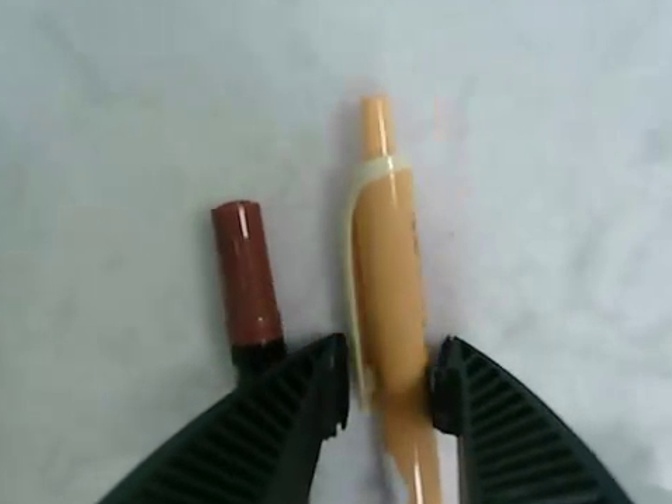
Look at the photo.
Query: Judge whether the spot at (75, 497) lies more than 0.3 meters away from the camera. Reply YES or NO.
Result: NO
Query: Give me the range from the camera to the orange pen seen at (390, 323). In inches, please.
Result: 5.2 inches
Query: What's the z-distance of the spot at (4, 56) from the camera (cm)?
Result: 12.3 centimeters
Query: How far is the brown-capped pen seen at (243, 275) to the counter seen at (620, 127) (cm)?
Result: 8.3 centimeters
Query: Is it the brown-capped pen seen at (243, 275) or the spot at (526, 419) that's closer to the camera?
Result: the spot at (526, 419)
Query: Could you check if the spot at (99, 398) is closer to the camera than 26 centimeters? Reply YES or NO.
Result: YES
